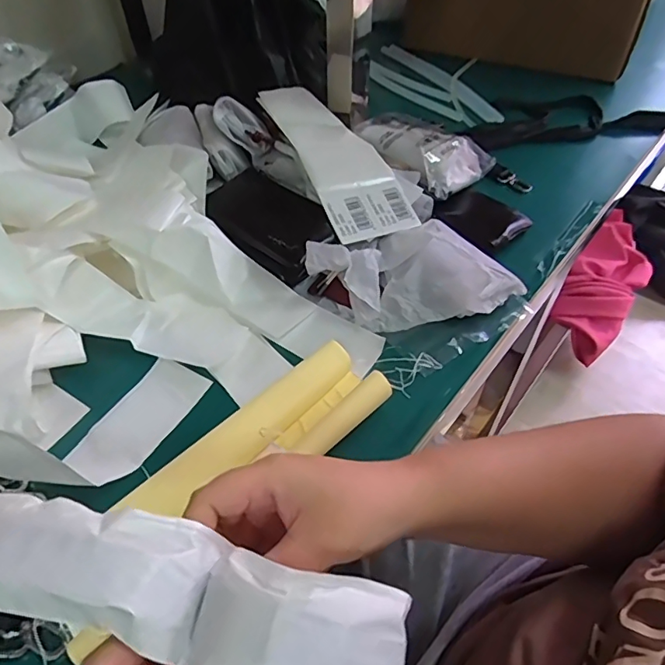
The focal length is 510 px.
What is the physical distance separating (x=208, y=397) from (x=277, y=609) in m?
0.26

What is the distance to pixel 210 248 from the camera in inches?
19.64

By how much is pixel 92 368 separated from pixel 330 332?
0.722 feet

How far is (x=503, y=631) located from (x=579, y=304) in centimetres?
106.7

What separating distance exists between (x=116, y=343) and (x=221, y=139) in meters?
0.27

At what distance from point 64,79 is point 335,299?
50.8 cm

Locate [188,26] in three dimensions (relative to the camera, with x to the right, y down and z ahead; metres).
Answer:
(-0.204, -0.432, 0.719)

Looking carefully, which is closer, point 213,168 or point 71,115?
point 213,168

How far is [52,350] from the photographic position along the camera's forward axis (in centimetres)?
43.5

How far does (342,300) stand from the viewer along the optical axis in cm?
51.1

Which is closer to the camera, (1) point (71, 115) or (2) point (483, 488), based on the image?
(2) point (483, 488)

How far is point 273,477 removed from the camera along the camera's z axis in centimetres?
26.1

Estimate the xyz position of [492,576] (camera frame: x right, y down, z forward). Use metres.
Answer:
(0.130, 0.199, 0.414)

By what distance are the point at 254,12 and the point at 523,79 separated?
0.41 metres

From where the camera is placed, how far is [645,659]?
0.680ft

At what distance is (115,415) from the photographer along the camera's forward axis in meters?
0.44

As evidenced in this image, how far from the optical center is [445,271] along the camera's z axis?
494 mm

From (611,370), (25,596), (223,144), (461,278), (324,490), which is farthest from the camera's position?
(611,370)

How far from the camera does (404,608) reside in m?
0.24

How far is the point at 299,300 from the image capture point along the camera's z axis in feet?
1.70

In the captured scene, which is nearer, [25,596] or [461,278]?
[25,596]

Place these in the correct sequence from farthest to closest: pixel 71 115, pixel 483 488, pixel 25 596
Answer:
pixel 71 115 → pixel 483 488 → pixel 25 596

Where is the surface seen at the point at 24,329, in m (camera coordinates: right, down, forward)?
(-0.263, -0.003, 0.435)
